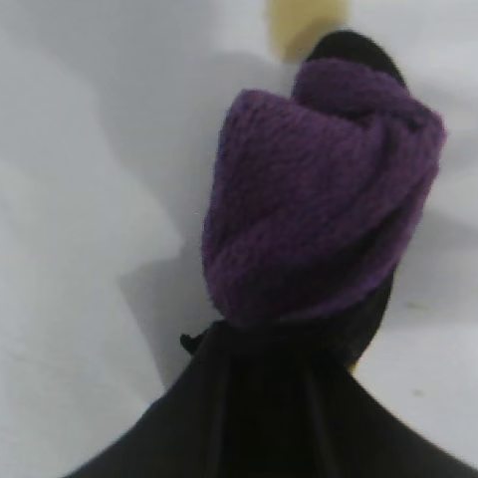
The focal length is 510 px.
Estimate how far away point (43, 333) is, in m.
0.166
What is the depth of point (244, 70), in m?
0.128
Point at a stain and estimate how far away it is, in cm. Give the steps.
Pixel: (300, 22)
Opposite edges: (270, 30), (334, 30)
Size in pixels = 334 - 270 = 64 px
Real size ≈ 1.5 cm
Distance = focal length × real size / size in pixels = 510 × 1.5 / 64 = 12.0 cm
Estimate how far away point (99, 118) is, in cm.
14.2
